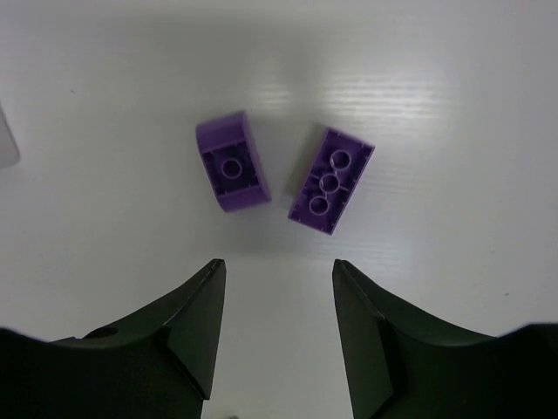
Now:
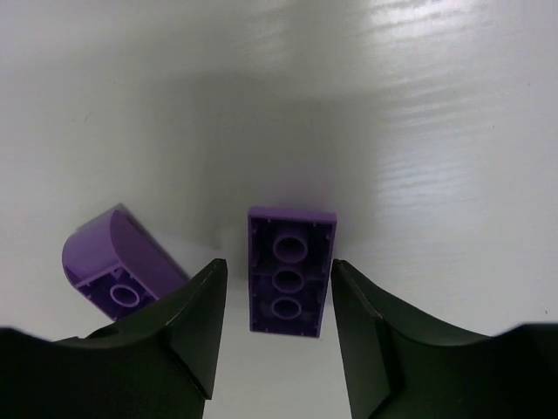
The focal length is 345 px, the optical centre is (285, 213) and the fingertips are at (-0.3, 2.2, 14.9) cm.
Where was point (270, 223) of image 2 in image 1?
[338, 136]
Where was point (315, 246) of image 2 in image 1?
[355, 162]
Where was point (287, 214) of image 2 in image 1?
[349, 135]
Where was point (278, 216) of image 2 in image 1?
[344, 134]
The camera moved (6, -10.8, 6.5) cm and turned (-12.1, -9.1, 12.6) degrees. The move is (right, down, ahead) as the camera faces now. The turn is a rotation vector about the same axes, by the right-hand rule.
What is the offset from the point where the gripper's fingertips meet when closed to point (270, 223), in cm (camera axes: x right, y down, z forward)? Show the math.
Match in image 1: (338, 136)
Lens distortion: small
With the camera's turn undone = (338, 136) rotated by (12.1, 9.1, -12.6) degrees = (373, 33)
Parallax in y = 33 - 223 = -190 px
Pixels from centre = 33 - 213 = -180 px
Depth = (focal length · move down - pixels from centre · move ahead) / parallax = (345 · (-10.8) - (-180) · 6.5) / (-190) = (-3726 - (-1170)) / (-190) = -2556 / (-190) = 13.5 cm
Right of the camera = (x - centre x) · depth / focal length = (270 - 285) · 13.5 / 345 = -0.6 cm
Down from the camera = (y - centre y) · depth / focal length = (223 - 213) · 13.5 / 345 = 0.4 cm
From the fingertips = (right, down, depth) - fingertips = (-0.6, 0.4, 13.5) - (-0.3, 2.2, 14.9) = (-0.3, -1.8, -1.4) cm
Between the fingers? no
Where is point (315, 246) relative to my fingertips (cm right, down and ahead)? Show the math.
Match in image 1: (355, 162)
Lens distortion: small
With the camera's turn undone = (355, 162) rotated by (12.1, 9.1, -12.6) degrees = (398, 58)
Parallax in y = 58 - 246 = -188 px
Pixels from centre = 58 - 213 = -155 px
Depth = (focal length · move down - pixels from centre · move ahead) / parallax = (345 · (-10.8) - (-155) · 6.5) / (-188) = (-3726 - (-1007.5)) / (-188) = -2718.5 / (-188) = 14.5 cm
Right of the camera = (x - centre x) · depth / focal length = (315 - 285) · 14.5 / 345 = 1.3 cm
Down from the camera = (y - centre y) · depth / focal length = (246 - 213) · 14.5 / 345 = 1.4 cm
From the fingertips = (right, down, depth) - fingertips = (1.3, 1.4, 14.5) - (-0.3, 2.2, 14.9) = (1.6, -0.8, -0.4) cm
Between the fingers? yes
